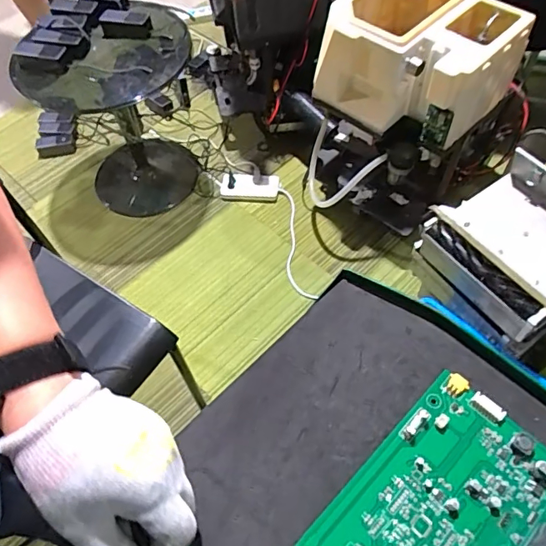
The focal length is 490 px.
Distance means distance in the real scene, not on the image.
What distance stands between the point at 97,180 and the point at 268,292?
77.5 cm

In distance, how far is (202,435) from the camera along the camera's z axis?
34.9 centimetres

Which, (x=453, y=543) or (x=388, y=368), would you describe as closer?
(x=453, y=543)

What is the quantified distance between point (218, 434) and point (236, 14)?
126.3cm

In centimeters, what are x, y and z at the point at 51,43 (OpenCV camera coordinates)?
(-53.7, -55.5, 118.3)

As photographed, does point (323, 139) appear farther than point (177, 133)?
No

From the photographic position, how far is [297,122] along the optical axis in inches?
62.29

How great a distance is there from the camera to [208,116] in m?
1.76

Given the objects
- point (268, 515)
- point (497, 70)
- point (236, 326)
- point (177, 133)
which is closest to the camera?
point (268, 515)

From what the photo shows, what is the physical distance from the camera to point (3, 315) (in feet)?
0.93

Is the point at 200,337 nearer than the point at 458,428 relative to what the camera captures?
No

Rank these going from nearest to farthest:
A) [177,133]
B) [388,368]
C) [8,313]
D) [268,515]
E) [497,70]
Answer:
1. [8,313]
2. [268,515]
3. [388,368]
4. [497,70]
5. [177,133]

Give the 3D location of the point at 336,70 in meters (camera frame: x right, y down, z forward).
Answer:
(0.150, -0.479, 1.164)

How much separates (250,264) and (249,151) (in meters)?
0.47

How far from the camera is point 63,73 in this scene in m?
1.23

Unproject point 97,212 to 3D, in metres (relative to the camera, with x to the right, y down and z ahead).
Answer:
(-0.575, -0.198, 1.584)

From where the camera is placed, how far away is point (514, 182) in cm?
103.9

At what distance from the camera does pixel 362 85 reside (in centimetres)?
116.0

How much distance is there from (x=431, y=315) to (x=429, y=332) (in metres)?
0.01

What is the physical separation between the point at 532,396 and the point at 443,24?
0.98m

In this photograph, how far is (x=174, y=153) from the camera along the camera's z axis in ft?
5.41

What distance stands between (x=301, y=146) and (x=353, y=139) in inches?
9.28

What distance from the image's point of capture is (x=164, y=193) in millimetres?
1622
